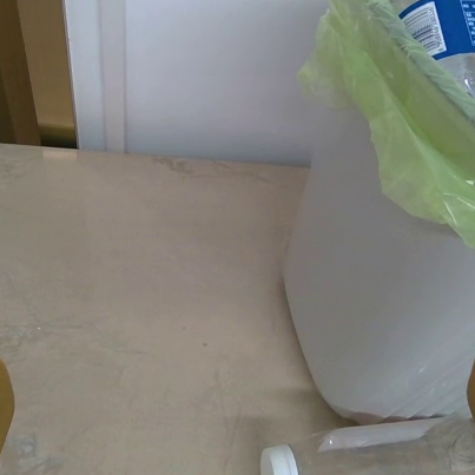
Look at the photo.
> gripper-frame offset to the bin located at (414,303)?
0.099 meters right, 0.087 meters down, 0.135 meters forward.
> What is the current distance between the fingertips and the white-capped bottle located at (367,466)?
Approx. 0.283 meters.
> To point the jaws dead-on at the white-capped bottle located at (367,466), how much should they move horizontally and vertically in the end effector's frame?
0.092 meters right, 0.230 meters down.
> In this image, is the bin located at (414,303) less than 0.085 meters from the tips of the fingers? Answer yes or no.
No.
